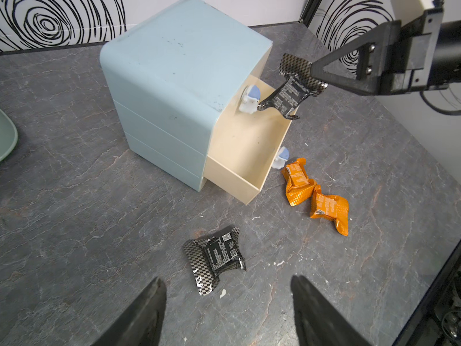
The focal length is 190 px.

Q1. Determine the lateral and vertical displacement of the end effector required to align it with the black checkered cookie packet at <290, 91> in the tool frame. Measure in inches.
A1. The move is 3.3 inches to the right and 2.5 inches up.

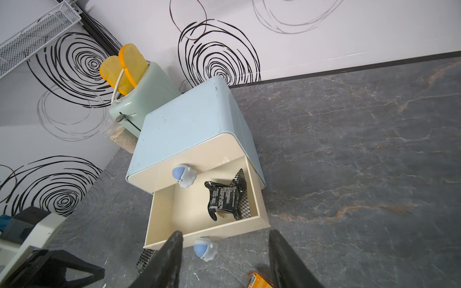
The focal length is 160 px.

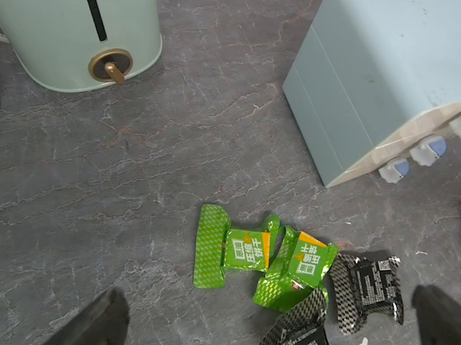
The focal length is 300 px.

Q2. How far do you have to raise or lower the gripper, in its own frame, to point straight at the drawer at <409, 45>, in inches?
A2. Jog 1.5 inches up.

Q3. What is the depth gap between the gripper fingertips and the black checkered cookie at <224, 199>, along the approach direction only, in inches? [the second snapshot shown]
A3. Close to 4.6 inches.

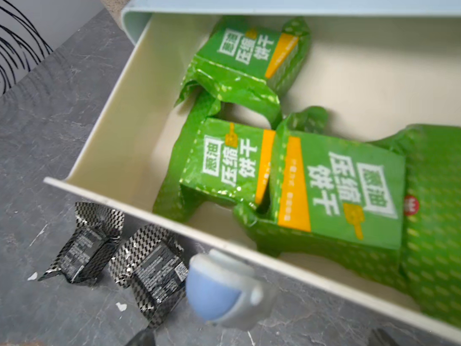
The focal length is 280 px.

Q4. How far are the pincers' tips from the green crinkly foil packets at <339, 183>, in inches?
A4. Close to 2.1 inches.

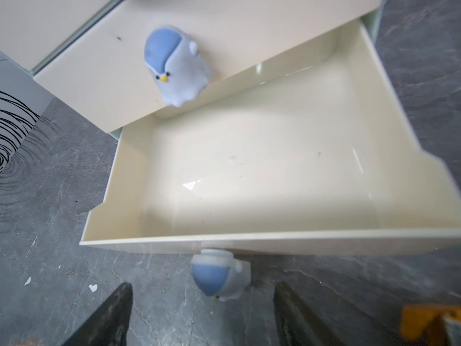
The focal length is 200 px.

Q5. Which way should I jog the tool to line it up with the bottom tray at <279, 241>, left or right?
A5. I'd say right.

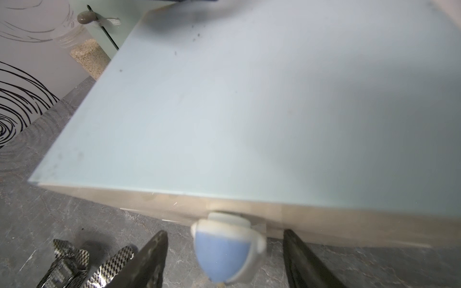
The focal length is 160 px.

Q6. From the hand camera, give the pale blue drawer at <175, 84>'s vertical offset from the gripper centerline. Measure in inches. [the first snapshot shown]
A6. Target offset 3.0 inches up.

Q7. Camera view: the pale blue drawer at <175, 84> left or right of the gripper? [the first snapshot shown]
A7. left

